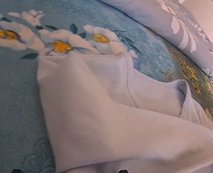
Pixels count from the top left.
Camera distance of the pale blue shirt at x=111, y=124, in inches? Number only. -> 5.1
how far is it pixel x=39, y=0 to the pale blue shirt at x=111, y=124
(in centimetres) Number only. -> 21.5
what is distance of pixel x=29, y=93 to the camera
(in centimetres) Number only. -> 14.7
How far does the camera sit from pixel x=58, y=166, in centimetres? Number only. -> 11.2
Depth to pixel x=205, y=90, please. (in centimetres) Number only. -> 48.4
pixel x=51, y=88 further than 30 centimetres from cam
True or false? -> false
